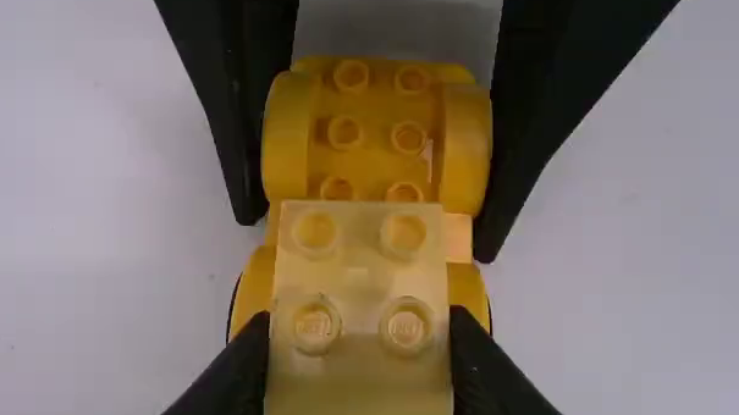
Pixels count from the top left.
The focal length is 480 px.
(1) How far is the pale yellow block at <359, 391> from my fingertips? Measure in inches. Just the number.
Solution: 0.7
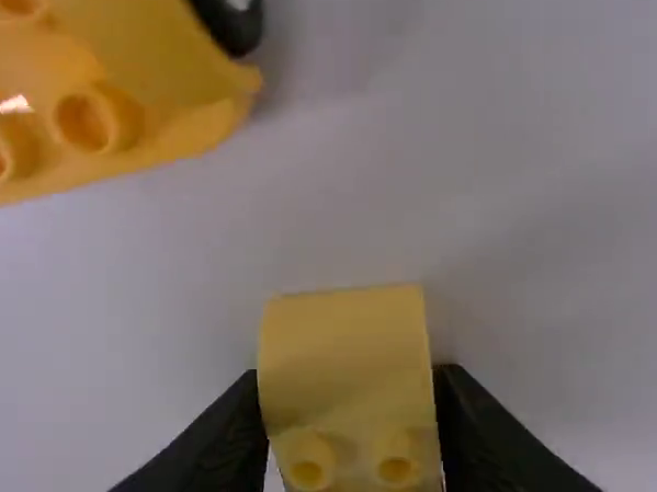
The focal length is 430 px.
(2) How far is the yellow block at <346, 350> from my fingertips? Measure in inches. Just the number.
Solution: 1.0
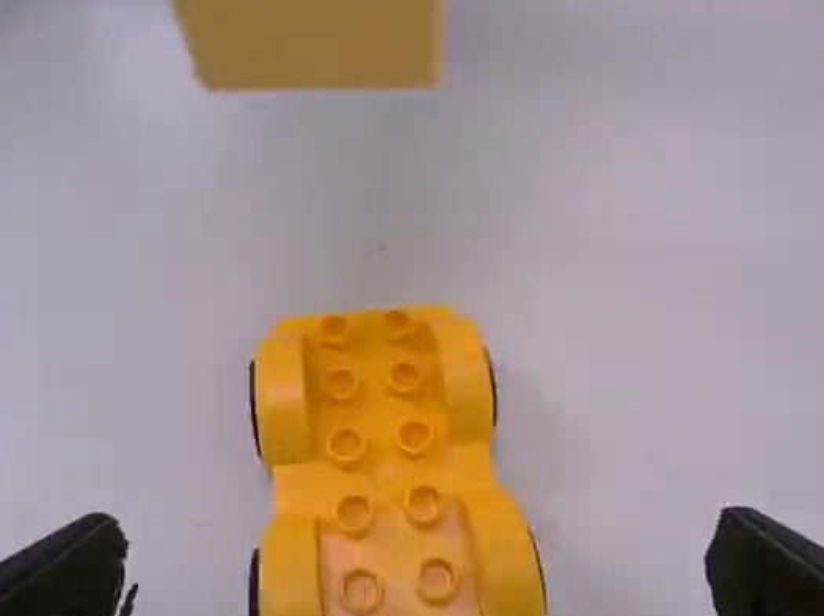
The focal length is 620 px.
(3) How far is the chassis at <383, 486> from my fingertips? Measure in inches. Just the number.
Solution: 1.8
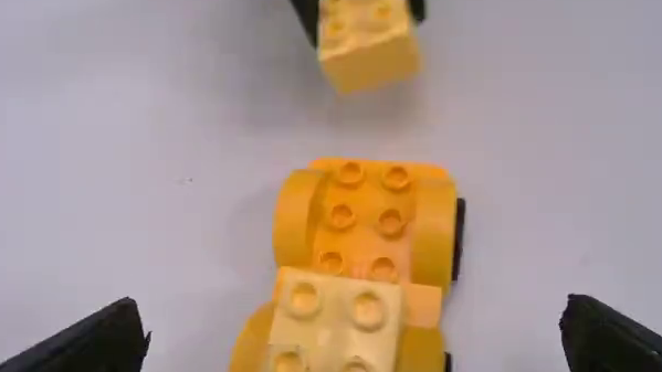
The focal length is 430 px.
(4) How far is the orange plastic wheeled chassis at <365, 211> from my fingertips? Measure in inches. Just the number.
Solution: 2.0
